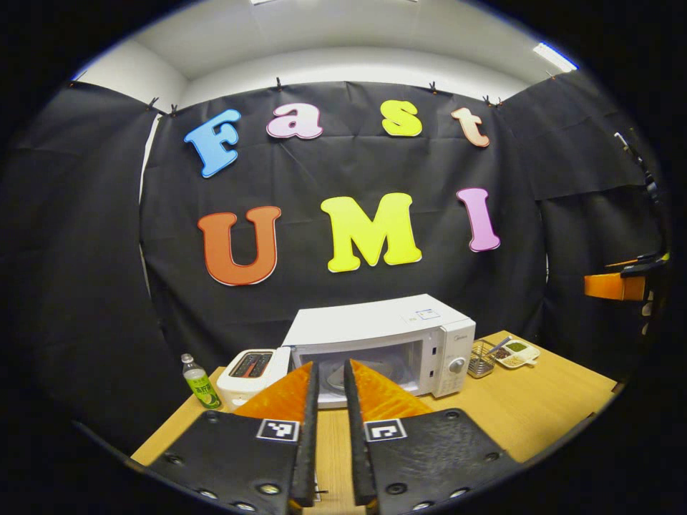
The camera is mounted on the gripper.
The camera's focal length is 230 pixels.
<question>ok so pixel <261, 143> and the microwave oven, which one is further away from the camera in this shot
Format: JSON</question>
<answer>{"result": "pixel <261, 143>"}</answer>
